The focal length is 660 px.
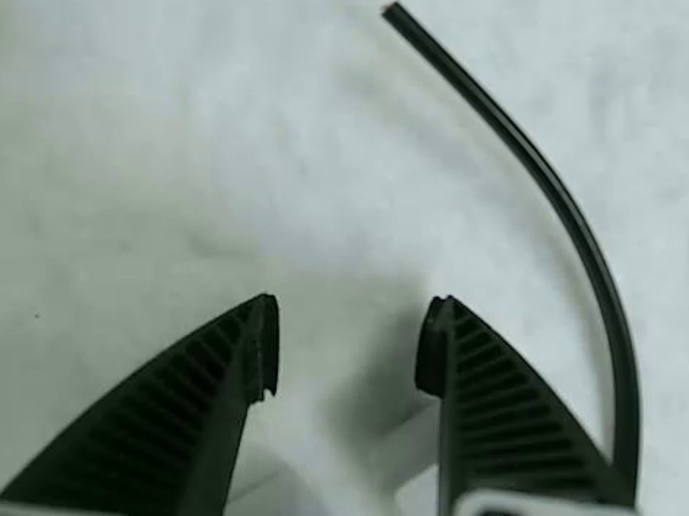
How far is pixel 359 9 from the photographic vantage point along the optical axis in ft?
0.422

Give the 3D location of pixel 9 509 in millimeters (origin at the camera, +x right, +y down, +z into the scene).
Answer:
(-38, 28, 74)

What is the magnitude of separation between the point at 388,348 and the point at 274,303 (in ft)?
0.084

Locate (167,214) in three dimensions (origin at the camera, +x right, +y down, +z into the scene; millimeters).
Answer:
(-36, -9, 134)

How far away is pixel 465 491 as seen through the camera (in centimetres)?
8.6

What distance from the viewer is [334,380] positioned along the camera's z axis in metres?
0.138

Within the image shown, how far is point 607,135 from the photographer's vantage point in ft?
0.431

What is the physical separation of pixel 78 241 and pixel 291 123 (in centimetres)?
5.1

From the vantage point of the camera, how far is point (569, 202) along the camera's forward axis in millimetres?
129

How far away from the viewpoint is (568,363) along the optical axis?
0.452 ft

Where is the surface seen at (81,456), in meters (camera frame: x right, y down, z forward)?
(-0.036, 0.027, 0.089)

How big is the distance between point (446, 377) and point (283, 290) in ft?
0.139

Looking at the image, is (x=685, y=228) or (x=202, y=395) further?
(x=685, y=228)

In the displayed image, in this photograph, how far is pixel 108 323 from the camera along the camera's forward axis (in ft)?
0.449

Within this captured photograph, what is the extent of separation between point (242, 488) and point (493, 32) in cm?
10.7

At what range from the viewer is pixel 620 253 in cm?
13.5

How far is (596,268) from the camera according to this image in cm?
13.2

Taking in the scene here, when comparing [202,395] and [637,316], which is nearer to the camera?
[202,395]

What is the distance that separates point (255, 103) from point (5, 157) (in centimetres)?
5.3

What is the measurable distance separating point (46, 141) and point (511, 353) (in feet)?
0.326

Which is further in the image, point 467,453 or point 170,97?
point 170,97
